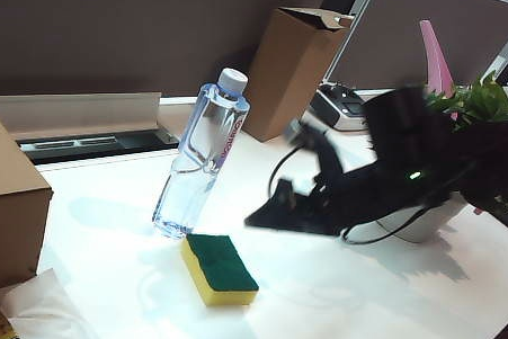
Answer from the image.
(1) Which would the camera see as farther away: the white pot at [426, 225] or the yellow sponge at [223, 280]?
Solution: the white pot
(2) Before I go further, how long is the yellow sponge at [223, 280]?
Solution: 11 cm
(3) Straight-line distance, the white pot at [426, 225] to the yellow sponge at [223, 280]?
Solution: 46 cm
